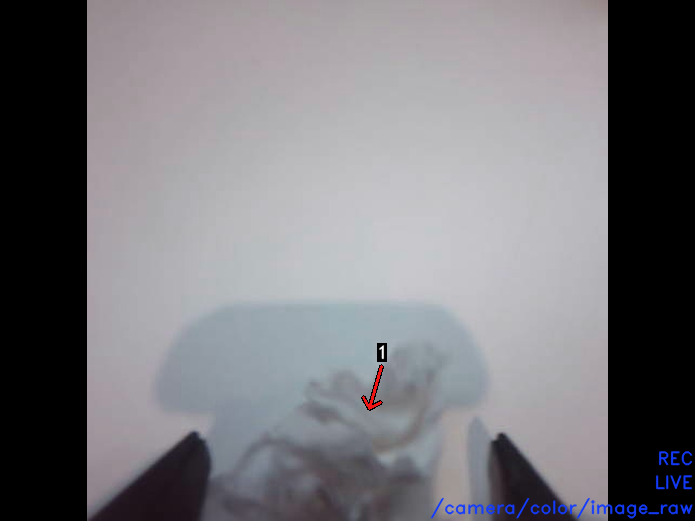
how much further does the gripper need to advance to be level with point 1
0.9 inches.

